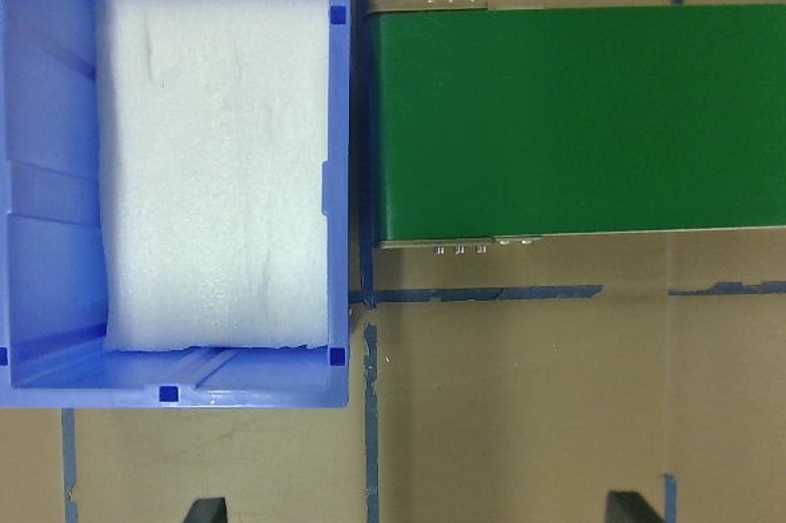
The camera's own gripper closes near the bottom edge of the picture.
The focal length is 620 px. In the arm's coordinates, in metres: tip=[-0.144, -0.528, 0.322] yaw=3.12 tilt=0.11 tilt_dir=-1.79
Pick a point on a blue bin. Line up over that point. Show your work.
Blue bin: pixel (47, 260)
Going straight down, the gripper lands at: (374, 359)
Offset right in the image ≈ -0.207 m
Offset up in the image ≈ 0.078 m
Image right, in the arm's axes = (cos(yaw), sin(yaw)) = (cos(3.12), sin(3.12)) = (-1.000, 0.022)
Image up, in the arm's axes = (-sin(yaw), cos(yaw)) = (-0.022, -1.000)
Move = offset right · image right + offset up · image up = -0.207 · (-1.000, 0.022) + 0.078 · (-0.022, -1.000) = (0.205, -0.083) m
New position = tip + move = (-0.144, -0.528) + (0.205, -0.083) = (0.061, -0.611) m
Length of the move = √(0.205² + (-0.083)²) = 0.221 m
Lined up before moving (within 0.02 m)? 0.221 ≥ 0.02, so no
